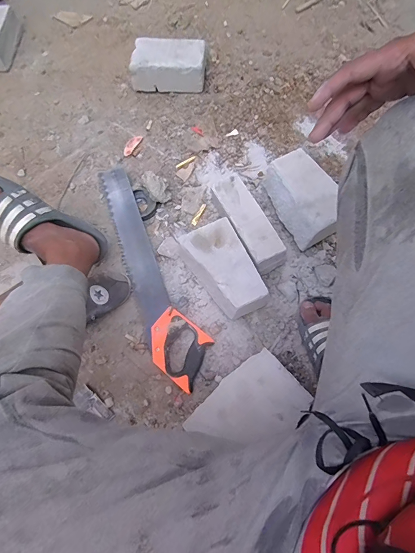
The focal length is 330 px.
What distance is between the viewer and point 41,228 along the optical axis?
61.1 cm

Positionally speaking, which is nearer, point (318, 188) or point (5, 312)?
point (5, 312)

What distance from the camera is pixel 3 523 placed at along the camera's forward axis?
0.230m

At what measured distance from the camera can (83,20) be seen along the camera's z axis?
1.137 metres

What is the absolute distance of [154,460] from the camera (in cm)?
32.3

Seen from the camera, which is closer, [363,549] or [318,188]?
[363,549]

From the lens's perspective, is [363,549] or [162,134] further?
[162,134]

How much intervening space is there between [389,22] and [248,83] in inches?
23.06

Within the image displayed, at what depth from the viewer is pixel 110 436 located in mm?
328

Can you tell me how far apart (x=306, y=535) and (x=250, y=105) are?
3.140ft

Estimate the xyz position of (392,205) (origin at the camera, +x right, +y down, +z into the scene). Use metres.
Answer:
(0.171, -0.066, 0.306)

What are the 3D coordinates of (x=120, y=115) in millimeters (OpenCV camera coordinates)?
(-250, -464, 952)

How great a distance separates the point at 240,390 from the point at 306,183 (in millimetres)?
461

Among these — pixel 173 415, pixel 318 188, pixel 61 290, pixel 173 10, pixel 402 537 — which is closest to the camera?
pixel 402 537

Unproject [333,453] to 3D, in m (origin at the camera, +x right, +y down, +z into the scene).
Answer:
(0.132, 0.185, 0.345)

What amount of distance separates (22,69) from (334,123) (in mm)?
1131

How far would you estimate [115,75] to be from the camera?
1.020 metres

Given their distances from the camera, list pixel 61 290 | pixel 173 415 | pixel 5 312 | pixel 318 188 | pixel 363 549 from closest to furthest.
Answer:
pixel 363 549, pixel 5 312, pixel 61 290, pixel 173 415, pixel 318 188

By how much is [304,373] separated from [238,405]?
0.167 m

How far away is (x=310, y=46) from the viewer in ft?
3.382

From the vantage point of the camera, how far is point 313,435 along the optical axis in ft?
1.287

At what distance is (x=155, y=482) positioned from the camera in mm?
308

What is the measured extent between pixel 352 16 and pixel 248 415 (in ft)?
4.294
